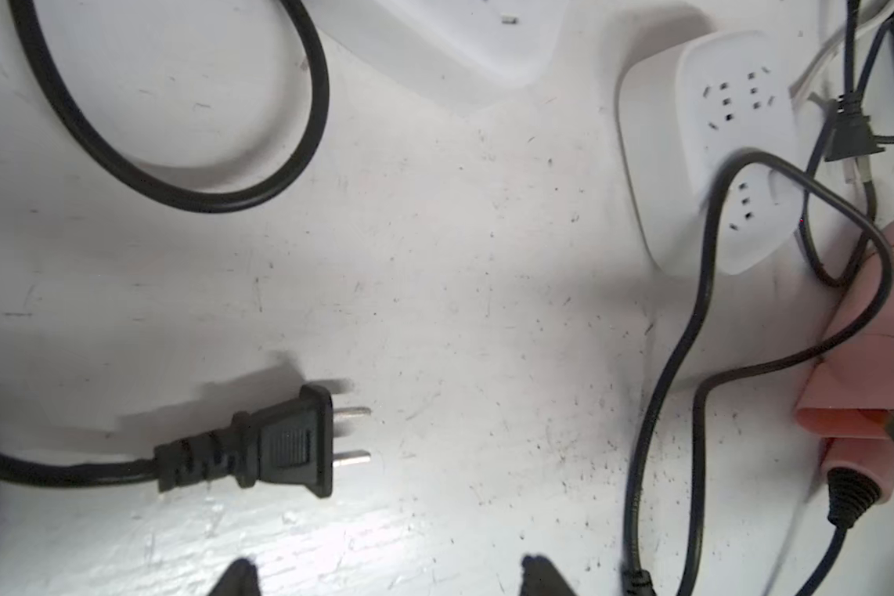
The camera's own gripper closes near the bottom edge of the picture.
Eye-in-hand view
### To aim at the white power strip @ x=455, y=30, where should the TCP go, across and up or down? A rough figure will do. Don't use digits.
One inch to the right; three inches up.

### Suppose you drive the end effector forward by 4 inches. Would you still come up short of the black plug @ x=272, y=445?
No.

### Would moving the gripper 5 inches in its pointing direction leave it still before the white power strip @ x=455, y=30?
No.

